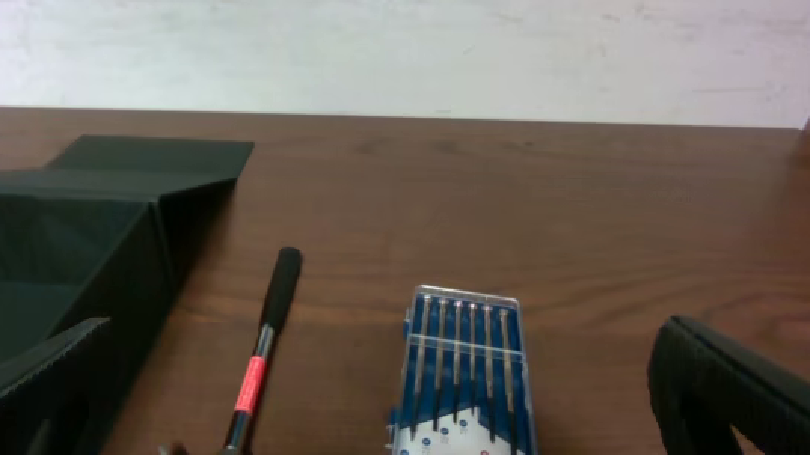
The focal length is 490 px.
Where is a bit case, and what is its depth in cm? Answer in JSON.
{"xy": [460, 412], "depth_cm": 26.8}
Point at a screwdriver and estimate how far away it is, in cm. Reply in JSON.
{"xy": [503, 312], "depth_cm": 32.7}
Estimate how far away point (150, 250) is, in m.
0.304
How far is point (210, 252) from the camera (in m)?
0.387
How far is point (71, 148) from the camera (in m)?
0.534
